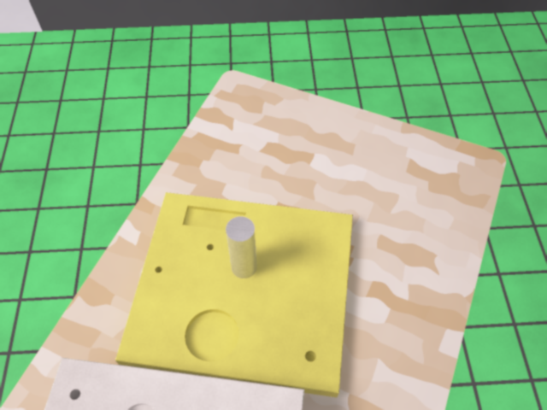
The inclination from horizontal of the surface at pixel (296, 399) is 0 deg.
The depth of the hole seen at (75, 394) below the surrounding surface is 1.0 cm.
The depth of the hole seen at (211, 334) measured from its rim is 0.6 cm.
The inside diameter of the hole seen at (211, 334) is 3.6 cm.
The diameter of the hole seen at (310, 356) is 0.7 cm.
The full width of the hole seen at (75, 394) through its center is 0.6 cm.
